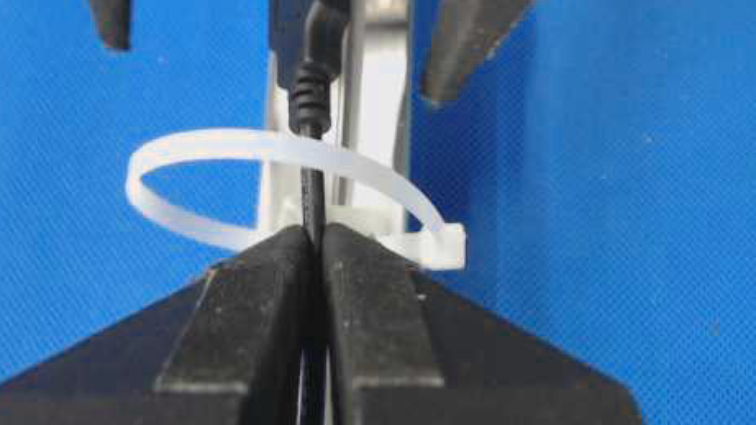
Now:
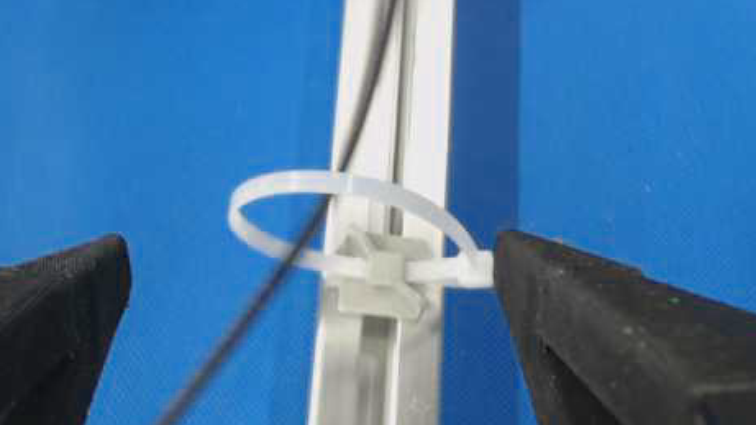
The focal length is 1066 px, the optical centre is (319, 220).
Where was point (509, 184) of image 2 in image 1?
[482, 139]
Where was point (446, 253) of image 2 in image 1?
[408, 228]
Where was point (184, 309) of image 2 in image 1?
[94, 298]
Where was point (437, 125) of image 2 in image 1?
[394, 69]
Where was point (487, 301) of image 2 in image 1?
[458, 280]
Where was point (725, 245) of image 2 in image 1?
[737, 206]
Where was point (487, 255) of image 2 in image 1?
[459, 229]
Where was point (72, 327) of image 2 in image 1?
on the gripper
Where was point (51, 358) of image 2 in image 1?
on the gripper
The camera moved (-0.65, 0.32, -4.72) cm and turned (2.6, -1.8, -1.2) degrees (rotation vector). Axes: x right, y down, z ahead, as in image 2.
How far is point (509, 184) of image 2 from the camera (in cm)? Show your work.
In image 1: (482, 139)
Lens distortion: small
Corrected for the turn = (482, 139) rotated by (-2.6, 1.8, 1.2) degrees = (517, 191)
Parallax in x = 517 - 509 = 8 px, too small to triangulate
Depth by eye ≈ 29.1 cm
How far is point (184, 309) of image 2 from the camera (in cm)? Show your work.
In image 1: (94, 298)
Lens distortion: small
Corrected for the turn = (94, 298) rotated by (-2.6, 1.8, 1.2) degrees = (126, 342)
Parallax in x = 126 - 184 = -58 px
Pixels from centre = 126 - 319 = -193 px
Depth = (focal length * move right - pixels from centre * move ahead) / parallax = (1066 * (-0.65) - (-193) * (-4.72)) / (-58) = (-692.9 - 910.96) / (-58) = -1603.86 / (-58) = 27.7 cm
